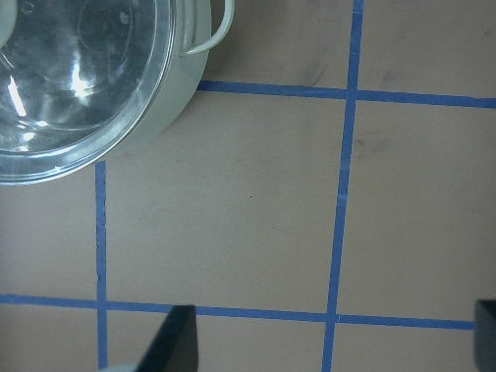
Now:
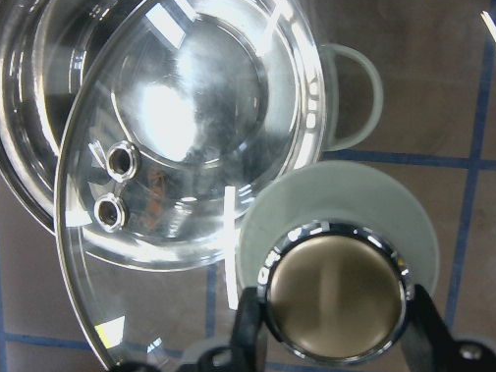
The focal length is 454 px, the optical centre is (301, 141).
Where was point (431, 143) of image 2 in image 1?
[310, 74]
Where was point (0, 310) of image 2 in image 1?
out of view
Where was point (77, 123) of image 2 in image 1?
out of view
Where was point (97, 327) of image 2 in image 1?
out of view
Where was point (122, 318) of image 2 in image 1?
out of view
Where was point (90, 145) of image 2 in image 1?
out of view
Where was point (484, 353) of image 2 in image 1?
on the gripper
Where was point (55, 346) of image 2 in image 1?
out of view
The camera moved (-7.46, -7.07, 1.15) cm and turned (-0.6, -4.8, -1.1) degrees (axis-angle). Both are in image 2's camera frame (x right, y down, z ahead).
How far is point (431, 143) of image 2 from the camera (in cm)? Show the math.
Same point in image 1: (310, 74)
Lens distortion: small
Without the rotation = (310, 74) rotated by (0.6, 4.8, 1.1) degrees = (350, 69)
Shift in x = 350 - 431 = -81 px
Pixels from centre = 350 - 301 = 49 px
Depth = (focal length * move right - pixels from centre * move ahead) / shift = (454 * (-7.46) - 49 * 1.15) / (-81) = (-3386.84 - 56.35) / (-81) = -3443.19 / (-81) = 42.5 cm
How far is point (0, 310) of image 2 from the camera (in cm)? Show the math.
Same point in image 1: out of view, so can't triangulate
Depth by eye ~ 49.9 cm
